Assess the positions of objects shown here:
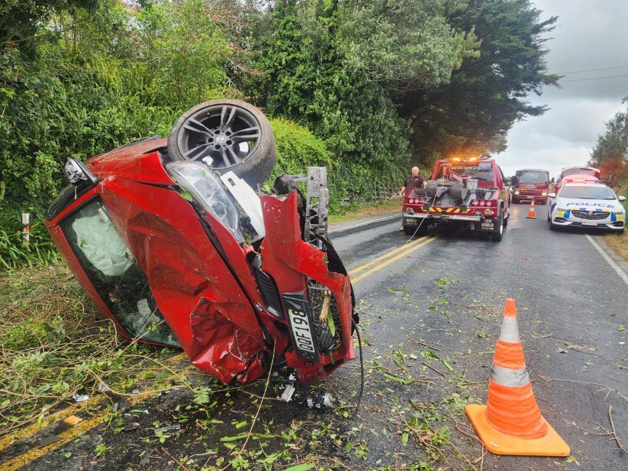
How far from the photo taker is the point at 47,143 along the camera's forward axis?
6.17m

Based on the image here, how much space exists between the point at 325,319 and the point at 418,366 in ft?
4.95

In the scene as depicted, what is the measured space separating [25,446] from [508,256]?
833 cm

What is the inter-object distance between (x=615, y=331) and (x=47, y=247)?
8035 mm

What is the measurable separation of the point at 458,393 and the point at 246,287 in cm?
187

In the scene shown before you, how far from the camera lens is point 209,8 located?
46.0ft

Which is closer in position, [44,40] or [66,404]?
[66,404]

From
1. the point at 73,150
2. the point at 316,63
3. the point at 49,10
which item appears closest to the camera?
the point at 49,10

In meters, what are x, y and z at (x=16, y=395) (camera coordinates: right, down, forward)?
(-2.11, 1.14, 2.76)

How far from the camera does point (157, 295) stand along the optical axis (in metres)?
2.83

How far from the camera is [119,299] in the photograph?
11.0 feet

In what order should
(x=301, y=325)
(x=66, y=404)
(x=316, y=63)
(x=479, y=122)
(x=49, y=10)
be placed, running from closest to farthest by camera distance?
(x=301, y=325) → (x=66, y=404) → (x=49, y=10) → (x=316, y=63) → (x=479, y=122)

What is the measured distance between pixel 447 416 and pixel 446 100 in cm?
2461

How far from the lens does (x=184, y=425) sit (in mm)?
2514

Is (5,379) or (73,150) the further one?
(73,150)

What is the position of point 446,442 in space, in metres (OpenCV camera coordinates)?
(0.84, 1.31, 2.45)

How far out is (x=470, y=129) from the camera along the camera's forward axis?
27435mm

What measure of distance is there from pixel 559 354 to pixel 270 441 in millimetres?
2971

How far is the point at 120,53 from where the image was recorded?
9455 mm

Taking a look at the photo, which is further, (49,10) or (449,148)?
(449,148)

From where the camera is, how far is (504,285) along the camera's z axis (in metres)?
5.96

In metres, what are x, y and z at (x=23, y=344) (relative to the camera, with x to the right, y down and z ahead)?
(-2.54, 0.95, 3.40)

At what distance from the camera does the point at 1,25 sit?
4.62 metres
